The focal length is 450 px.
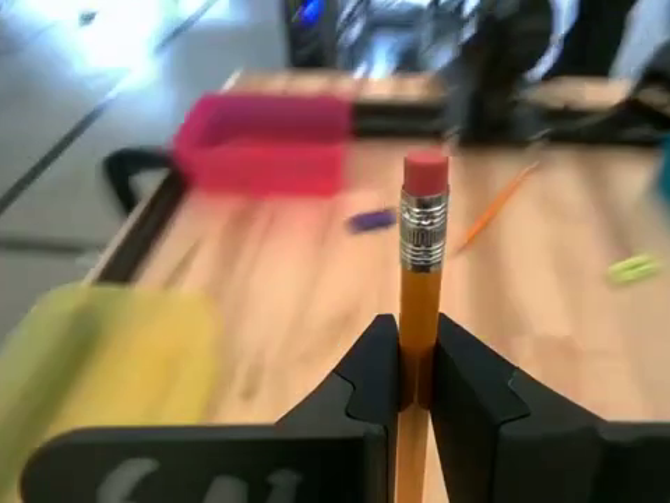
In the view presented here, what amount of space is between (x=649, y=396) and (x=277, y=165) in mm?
399

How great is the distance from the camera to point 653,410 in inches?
12.40

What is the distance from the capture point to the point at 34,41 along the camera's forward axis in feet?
10.164

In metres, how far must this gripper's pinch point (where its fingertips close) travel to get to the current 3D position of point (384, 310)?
0.294

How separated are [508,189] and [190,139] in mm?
360

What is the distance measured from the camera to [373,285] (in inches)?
16.54

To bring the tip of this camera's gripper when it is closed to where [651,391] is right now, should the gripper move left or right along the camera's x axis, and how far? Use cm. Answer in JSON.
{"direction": "right", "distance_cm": 22.3}

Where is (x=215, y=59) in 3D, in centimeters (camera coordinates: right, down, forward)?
(-71.5, -115.8, 278.6)

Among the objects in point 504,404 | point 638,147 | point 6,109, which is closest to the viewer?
point 504,404

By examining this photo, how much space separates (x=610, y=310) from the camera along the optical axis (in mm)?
380

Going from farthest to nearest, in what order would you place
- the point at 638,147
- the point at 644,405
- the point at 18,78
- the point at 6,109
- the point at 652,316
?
the point at 18,78, the point at 6,109, the point at 638,147, the point at 652,316, the point at 644,405

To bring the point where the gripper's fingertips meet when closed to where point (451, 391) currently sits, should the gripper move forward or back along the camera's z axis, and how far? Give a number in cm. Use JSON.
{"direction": "back", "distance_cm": 3.3}

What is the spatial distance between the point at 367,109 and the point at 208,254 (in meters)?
0.304

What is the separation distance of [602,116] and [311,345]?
1.538 feet

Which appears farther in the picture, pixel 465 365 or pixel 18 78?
pixel 18 78

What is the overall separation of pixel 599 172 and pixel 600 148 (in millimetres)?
55

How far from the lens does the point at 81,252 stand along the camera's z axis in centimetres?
168.4

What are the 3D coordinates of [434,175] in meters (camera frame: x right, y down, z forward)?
(0.016, -0.012, 0.069)

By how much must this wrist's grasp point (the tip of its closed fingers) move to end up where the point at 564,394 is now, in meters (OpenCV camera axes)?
(0.157, 0.089, 0.222)

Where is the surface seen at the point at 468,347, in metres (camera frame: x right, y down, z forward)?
(0.025, 0.018, 0.082)

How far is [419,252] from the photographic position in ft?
0.247

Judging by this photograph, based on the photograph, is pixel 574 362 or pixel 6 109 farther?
pixel 6 109

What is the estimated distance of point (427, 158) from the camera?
0.069 m

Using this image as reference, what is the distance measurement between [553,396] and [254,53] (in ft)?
10.101

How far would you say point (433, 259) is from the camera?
3.00 inches

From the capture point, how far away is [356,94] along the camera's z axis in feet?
2.205

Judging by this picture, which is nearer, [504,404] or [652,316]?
[504,404]
